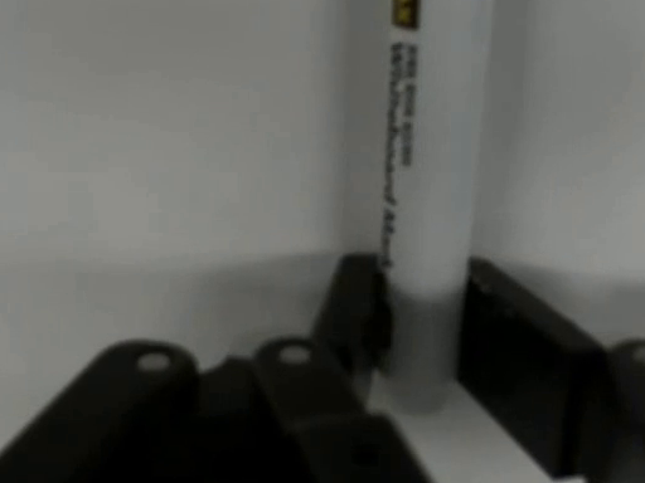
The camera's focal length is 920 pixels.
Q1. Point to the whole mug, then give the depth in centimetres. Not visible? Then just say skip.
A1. skip

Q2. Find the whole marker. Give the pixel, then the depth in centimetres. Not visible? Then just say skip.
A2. (441, 89), 13.8 centimetres

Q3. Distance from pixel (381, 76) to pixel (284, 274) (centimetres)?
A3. 4.0

